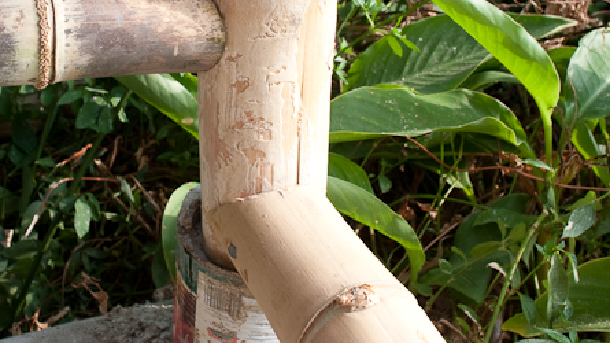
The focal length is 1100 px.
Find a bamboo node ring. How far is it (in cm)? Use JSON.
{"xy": [43, 26], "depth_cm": 75.0}
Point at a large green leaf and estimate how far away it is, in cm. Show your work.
Location: (436, 54)
Edge pixels: (348, 76), (573, 21)
Apparent size = √((573 - 348)² + (76 - 21)²) = 232 px
Physical size ≈ 23.0 cm
Distance from the camera = focal length · physical size / apparent size = 1100 · 23.0 / 232 = 109.1 cm
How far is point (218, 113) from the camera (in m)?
0.81
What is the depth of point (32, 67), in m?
0.76
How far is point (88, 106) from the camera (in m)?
1.06
